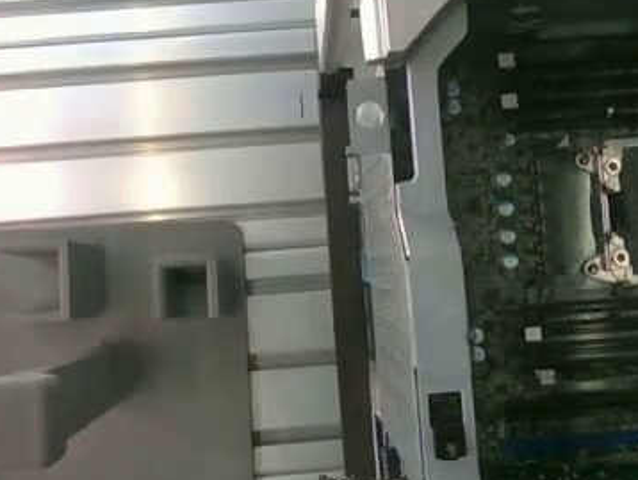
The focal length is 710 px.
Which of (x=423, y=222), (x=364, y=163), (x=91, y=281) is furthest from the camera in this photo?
(x=91, y=281)

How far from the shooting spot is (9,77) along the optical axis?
37.8 centimetres

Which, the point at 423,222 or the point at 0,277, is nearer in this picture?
the point at 423,222

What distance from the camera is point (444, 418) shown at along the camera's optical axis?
0.207 metres

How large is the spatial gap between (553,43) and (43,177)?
27.8 cm

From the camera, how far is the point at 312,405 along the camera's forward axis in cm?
37.4

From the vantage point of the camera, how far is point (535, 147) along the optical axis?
363 millimetres

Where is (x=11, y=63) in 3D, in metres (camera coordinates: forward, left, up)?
(0.378, 0.166, 0.095)

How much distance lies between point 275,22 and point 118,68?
0.290 feet

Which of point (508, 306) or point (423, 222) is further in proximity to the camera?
point (508, 306)

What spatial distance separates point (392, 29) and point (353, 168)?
0.138 m

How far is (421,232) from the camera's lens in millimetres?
215

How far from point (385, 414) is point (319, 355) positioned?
0.088 metres

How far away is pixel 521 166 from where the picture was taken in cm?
36.2

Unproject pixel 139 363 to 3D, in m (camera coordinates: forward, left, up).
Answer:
(0.366, 0.093, -0.064)

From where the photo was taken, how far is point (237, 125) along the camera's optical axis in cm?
37.9

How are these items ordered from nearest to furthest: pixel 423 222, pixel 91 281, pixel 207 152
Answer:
1. pixel 423 222
2. pixel 91 281
3. pixel 207 152

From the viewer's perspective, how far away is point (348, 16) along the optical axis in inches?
9.98

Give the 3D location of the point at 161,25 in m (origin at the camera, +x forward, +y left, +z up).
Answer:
(0.381, 0.085, 0.116)

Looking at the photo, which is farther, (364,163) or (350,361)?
(350,361)

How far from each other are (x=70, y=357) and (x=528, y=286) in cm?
23.9

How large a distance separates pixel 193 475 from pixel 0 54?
24.7cm

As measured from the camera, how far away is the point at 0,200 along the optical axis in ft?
1.228
